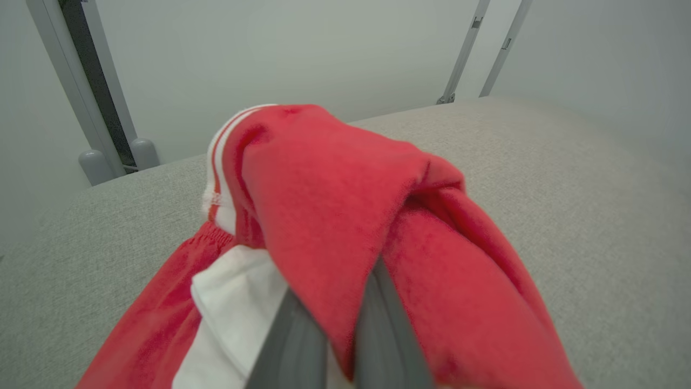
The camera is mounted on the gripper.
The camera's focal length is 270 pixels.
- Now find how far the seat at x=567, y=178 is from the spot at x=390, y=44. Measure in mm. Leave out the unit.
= 583
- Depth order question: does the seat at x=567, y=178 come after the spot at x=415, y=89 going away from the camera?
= No
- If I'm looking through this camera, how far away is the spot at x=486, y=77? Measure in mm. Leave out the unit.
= 955
